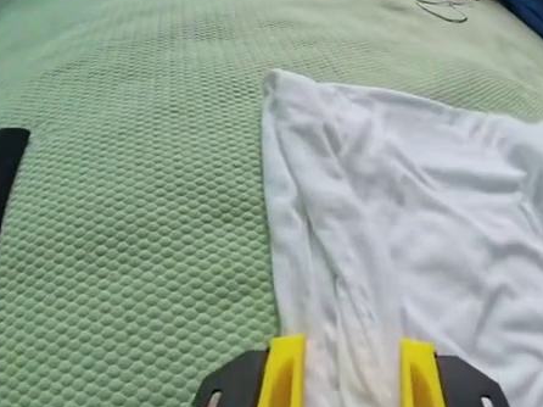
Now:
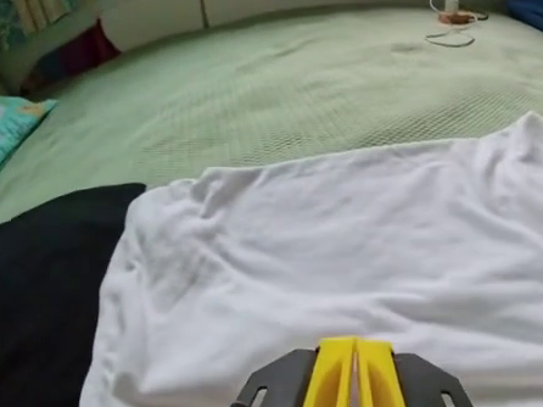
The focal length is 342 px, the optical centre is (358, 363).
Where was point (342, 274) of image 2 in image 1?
[298, 328]
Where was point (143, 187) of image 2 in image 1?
[27, 135]
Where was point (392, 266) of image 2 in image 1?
[366, 321]
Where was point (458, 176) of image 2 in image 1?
[451, 193]
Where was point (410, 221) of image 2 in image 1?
[392, 251]
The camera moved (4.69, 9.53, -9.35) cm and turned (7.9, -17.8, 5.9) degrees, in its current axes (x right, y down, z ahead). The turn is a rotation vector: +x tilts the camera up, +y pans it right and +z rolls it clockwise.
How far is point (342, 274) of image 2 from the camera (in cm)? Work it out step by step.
In image 1: (298, 328)
Lens distortion: small
Corrected for the turn = (298, 328) rotated by (-7.9, 17.8, -5.9) degrees = (404, 376)
Disparity in y = 376 − 274 = 102 px
Pixels from centre = 376 − 363 = 13 px
Depth = (focal length × move down − pixels from centre × move ahead) ÷ disparity = (342 × 9.53 − 13 × (-9.35)) ÷ 102 = (3259.26 − (-121.55)) ÷ 102 = 3380.81 ÷ 102 = 33.1 cm
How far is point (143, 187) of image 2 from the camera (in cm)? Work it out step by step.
In image 1: (27, 135)
Lens distortion: too large to triangulate
Depth by eye ≈ 38.7 cm
